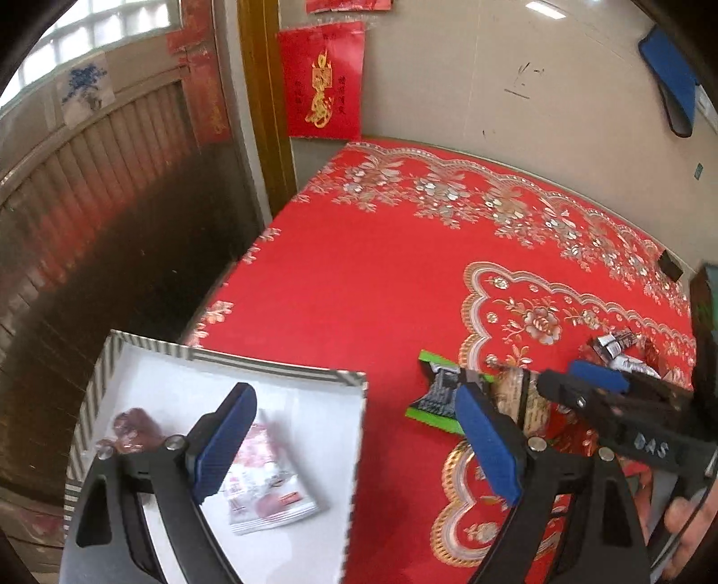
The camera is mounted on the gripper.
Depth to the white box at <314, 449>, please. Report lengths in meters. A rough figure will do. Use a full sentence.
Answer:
From the viewpoint of this photo, the white box at <314, 449> is 0.16 meters away.
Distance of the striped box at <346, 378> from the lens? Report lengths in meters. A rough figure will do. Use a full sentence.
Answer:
The distance between the lens and the striped box at <346, 378> is 0.16 meters.
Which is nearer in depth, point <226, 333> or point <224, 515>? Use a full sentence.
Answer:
Of the two, point <226, 333> and point <224, 515>, the one nearest the camera is point <224, 515>.
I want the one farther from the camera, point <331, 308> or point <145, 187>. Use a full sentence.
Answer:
Out of point <331, 308> and point <145, 187>, the one further from the camera is point <145, 187>.
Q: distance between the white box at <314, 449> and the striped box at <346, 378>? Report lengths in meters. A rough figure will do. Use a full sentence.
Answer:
Measured point to point, the white box at <314, 449> and the striped box at <346, 378> are 0.05 meters apart.
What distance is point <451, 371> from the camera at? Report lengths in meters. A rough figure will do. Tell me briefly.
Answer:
The image puts point <451, 371> at a depth of 0.17 meters.
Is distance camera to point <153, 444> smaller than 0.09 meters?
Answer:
nope
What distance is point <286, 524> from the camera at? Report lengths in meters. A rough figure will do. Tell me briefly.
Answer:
Looking through the camera, point <286, 524> is about 0.13 meters away.
